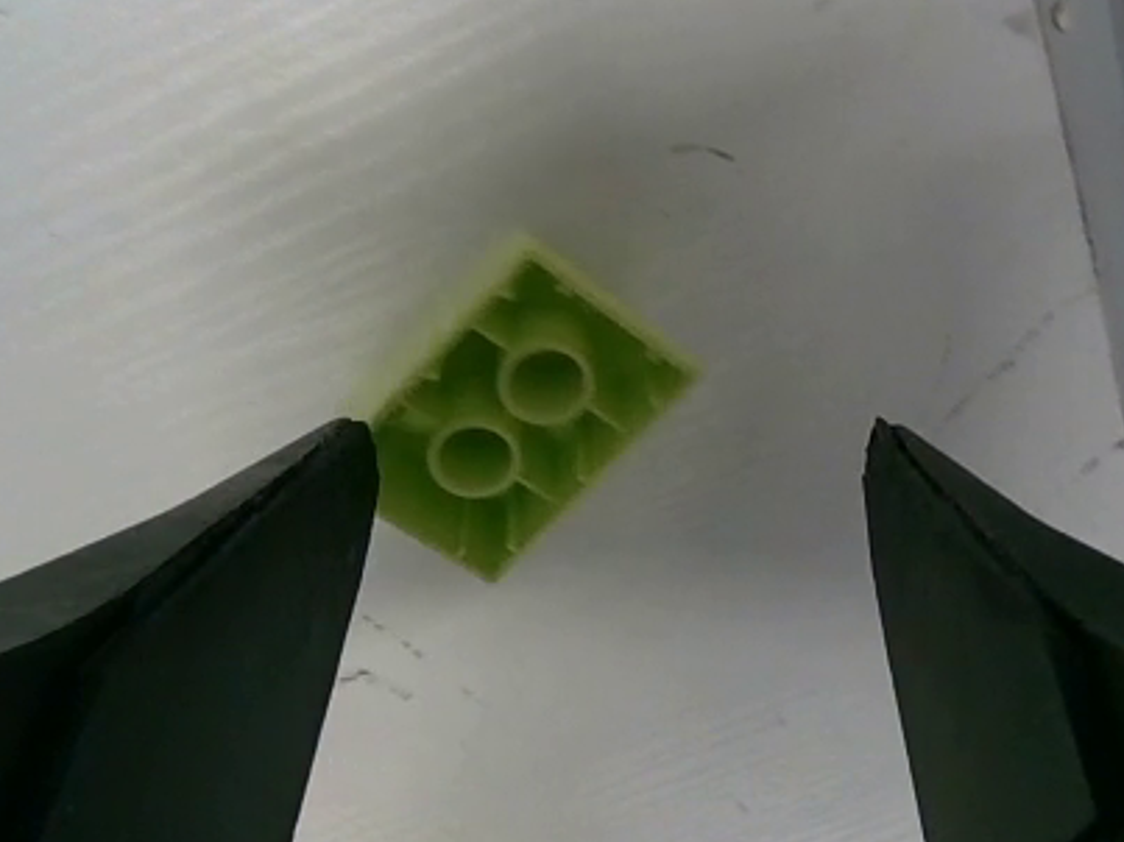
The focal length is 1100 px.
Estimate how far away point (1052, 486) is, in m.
0.203
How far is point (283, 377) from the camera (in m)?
0.174
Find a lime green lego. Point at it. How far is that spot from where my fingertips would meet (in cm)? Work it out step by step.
Where the fingertips would meet: pixel (618, 448), depth: about 14.9 cm
Lime green lego: pixel (542, 380), depth: about 15.5 cm
Ahead = object depth - fingertip depth = 15.5 - 14.9 = 0.6 cm
Right of the fingertips: about -1.1 cm
Down from the fingertips: about -0.9 cm
Distance = sqrt(ahead^2 + right^2 + down^2) = sqrt(0.6^2 + (-1.1)^2 + (-0.9)^2) = 1.5 cm
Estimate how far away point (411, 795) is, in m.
0.221
